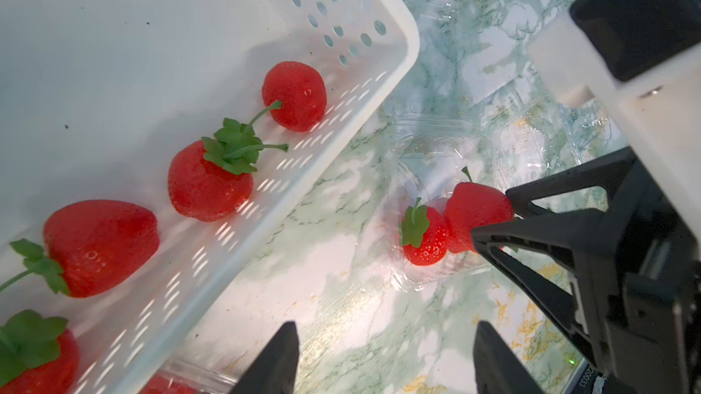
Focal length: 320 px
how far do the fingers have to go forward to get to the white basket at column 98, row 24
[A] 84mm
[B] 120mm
B

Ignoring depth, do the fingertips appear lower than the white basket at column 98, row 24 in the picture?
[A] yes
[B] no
A

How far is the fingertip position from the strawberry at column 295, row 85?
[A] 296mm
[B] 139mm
B

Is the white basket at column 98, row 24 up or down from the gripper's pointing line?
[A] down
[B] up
B

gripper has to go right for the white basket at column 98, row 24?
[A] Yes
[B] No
B

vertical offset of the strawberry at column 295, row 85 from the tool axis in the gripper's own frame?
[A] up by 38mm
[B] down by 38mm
A

